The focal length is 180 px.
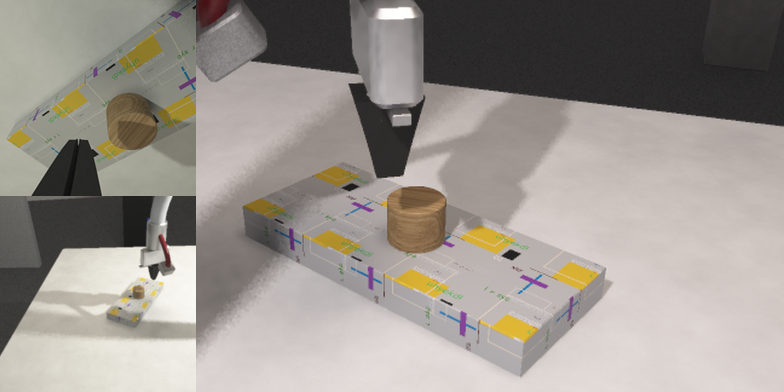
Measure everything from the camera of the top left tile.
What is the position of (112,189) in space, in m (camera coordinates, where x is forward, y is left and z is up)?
(0.276, -0.022, -0.138)

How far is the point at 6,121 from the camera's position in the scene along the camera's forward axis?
20.6 centimetres

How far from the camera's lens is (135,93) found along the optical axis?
0.157 metres

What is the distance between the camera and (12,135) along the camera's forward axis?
182 mm

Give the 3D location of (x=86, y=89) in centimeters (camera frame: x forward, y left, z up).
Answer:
(15.5, 1.0, 0.8)

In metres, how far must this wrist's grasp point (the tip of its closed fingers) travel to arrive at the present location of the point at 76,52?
0.097

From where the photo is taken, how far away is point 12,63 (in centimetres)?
16.9

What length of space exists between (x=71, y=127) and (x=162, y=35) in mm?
113

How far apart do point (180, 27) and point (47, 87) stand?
12.8 cm

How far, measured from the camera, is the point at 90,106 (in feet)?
0.539

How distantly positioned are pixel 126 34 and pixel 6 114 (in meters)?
0.150

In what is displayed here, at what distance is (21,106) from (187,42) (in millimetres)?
167

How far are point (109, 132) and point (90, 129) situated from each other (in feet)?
0.138

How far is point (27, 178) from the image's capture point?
10.26 inches

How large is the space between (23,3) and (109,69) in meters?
0.085

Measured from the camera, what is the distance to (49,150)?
0.636 feet

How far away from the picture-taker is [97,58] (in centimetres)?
16.8

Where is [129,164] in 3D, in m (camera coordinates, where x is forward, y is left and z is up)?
(0.246, -0.043, -0.089)

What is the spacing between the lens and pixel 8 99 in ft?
0.624
